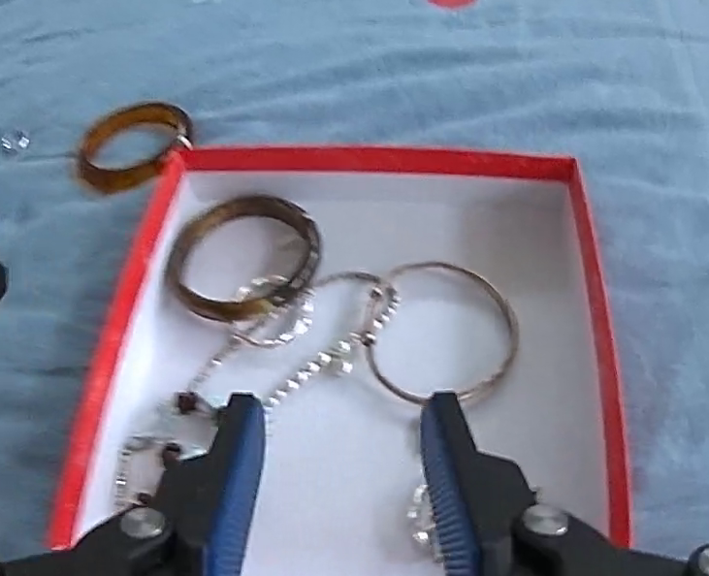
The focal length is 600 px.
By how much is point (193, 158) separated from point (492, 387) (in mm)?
184

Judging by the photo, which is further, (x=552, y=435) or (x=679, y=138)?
(x=679, y=138)

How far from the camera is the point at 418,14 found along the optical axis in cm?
42.4

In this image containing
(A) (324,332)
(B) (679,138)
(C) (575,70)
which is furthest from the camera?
(C) (575,70)

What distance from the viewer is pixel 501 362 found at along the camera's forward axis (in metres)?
0.25

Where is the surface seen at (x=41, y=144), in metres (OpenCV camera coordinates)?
(-0.214, -0.096, 0.358)

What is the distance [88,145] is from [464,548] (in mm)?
348

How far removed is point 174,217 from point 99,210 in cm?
5.9

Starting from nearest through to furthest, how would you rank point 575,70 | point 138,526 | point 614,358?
point 138,526, point 614,358, point 575,70

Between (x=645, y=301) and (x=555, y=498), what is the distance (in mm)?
106

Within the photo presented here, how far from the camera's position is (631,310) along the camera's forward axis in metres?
0.26

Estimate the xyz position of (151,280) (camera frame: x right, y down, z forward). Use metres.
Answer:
(-0.096, -0.003, 0.271)

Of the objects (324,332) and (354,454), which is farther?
(324,332)

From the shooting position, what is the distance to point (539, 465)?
0.22 metres

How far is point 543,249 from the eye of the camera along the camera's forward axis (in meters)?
0.28

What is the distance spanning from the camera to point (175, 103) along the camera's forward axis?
370 millimetres

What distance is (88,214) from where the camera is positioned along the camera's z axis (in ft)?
1.03

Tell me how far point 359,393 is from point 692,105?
0.964 ft

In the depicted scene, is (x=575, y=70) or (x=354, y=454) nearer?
(x=354, y=454)

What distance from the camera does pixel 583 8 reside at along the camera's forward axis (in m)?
0.42

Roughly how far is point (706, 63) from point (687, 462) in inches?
12.72

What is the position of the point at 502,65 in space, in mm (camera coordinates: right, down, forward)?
(101, -148, 372)

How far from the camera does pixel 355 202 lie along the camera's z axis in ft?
1.01
